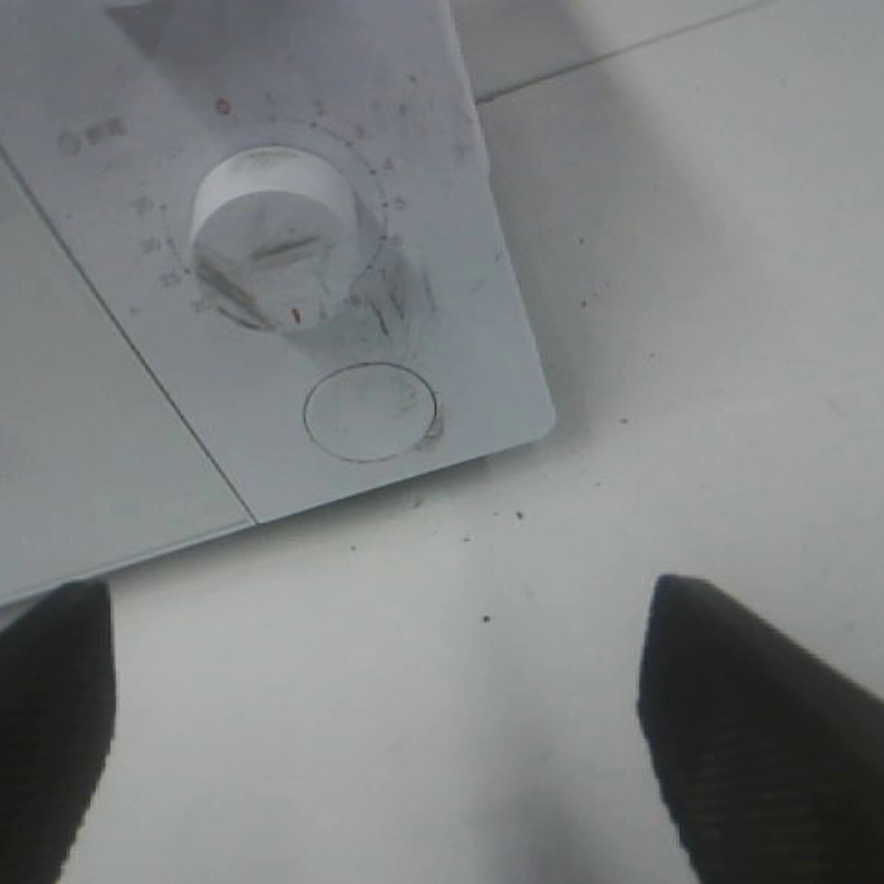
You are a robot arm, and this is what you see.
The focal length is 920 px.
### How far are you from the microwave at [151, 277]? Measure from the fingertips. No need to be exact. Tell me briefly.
Right now, the microwave at [151, 277] is 13 centimeters from the gripper tips.

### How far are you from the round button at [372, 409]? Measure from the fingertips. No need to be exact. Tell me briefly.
Right now, the round button at [372, 409] is 14 centimeters from the gripper tips.

